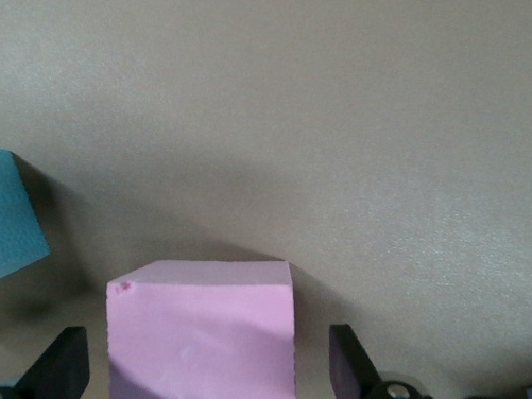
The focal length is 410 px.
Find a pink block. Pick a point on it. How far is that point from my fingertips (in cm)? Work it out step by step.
Where the fingertips would meet: at (208, 330), depth ≈ 16.4 cm
Pink block: at (202, 332), depth ≈ 13.5 cm
Ahead = object depth - fingertip depth = 13.5 - 16.4 = -2.9 cm
Right of the fingertips ≈ 0.0 cm
Down from the fingertips ≈ -1.0 cm
Total distance = √(ahead² + right² + down²) = √((-2.9)² + 0.0² + (-1.0)²) = 3.1 cm
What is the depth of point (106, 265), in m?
0.20
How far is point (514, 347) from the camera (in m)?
0.18
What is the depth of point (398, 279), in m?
0.19
